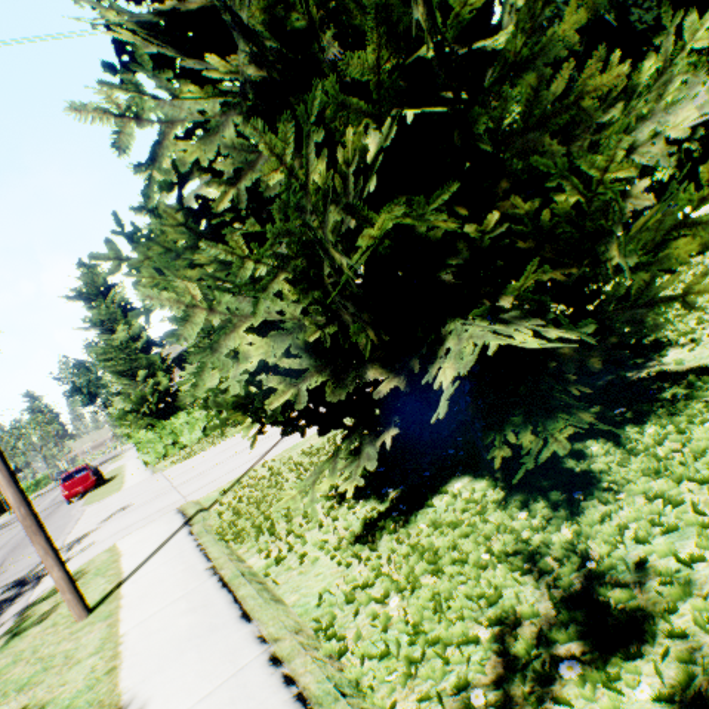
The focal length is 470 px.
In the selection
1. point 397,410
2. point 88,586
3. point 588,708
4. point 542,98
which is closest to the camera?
point 588,708

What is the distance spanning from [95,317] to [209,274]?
88.5ft

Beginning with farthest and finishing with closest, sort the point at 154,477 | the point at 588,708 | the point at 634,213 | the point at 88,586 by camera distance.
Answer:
the point at 154,477 → the point at 88,586 → the point at 634,213 → the point at 588,708

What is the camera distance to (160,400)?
2807cm

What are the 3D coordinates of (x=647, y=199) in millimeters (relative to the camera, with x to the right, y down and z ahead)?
(2481, -1301, 4206)

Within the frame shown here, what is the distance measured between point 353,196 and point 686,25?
2.97 meters

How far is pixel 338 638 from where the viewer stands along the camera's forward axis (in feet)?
10.9

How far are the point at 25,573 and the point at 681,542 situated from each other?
13.8 meters

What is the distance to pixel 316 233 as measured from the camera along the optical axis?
252 cm

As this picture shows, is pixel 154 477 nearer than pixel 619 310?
No

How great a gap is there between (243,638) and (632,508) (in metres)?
3.17

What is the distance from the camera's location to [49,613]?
680 centimetres

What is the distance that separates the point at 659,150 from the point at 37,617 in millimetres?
9713

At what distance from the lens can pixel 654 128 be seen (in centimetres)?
441

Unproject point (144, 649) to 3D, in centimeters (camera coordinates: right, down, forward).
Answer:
(-204, 286, 434)

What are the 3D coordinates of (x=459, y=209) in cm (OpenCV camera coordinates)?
(71, -98, 334)

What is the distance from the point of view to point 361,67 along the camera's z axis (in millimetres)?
2877

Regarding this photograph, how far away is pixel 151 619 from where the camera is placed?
16.2 feet

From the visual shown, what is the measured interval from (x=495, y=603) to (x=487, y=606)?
6cm

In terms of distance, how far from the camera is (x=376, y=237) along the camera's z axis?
2.67 meters

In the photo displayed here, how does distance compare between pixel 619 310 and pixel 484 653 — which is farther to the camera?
pixel 619 310

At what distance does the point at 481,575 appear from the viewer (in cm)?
332

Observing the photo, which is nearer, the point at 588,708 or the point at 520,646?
the point at 588,708
